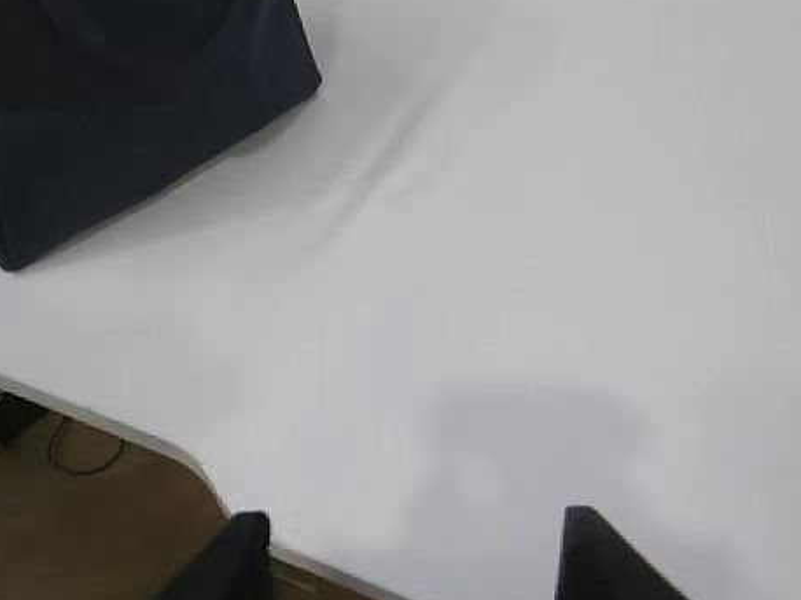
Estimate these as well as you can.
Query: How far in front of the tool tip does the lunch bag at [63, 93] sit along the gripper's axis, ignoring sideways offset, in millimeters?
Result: Still 314 millimeters.
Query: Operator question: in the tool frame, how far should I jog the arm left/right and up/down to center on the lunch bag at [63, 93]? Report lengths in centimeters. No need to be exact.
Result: Shift 15 centimeters left and 3 centimeters up.
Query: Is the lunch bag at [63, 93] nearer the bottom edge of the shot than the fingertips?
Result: No.
